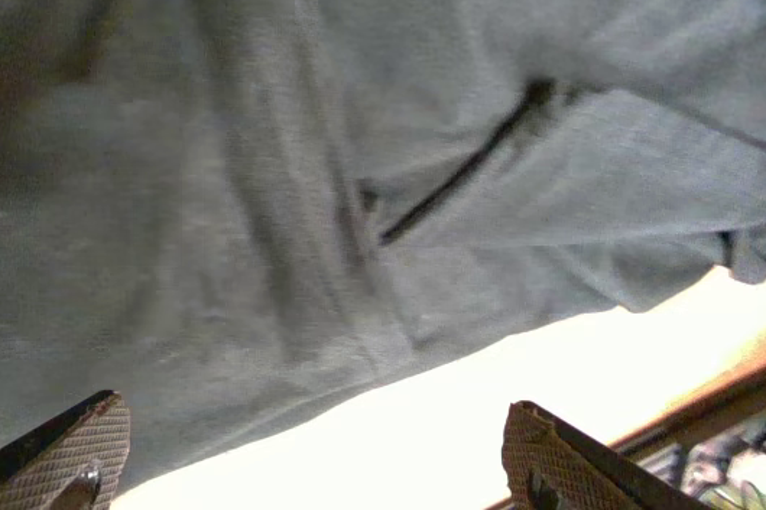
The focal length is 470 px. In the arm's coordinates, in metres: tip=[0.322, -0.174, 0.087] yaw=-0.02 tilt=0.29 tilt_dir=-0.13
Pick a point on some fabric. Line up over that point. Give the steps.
Fabric: at (229, 200)
Where the gripper would land: (246, 231)
Error right in the picture: about -0.005 m
Error up in the picture: about 0.013 m
Picture right, in the arm's axes = (cos(yaw), sin(yaw)) = (cos(-0.02), sin(-0.02)) = (1.000, -0.020)
Picture up, in the arm's axes = (-sin(yaw), cos(yaw)) = (0.020, 1.000)
Move = error right * picture right + error up * picture up = -0.005 * (1.000, -0.020) + 0.013 * (0.020, 1.000) = (-0.005, 0.013) m
Target = tip + move = (0.322, -0.174) + (-0.005, 0.013) = (0.317, -0.161) m
Length of the move = sqrt((-0.005)^2 + 0.013^2) = 0.014 m
Lined up before moving (within 0.02 m)? 0.014 < 0.02, so yes
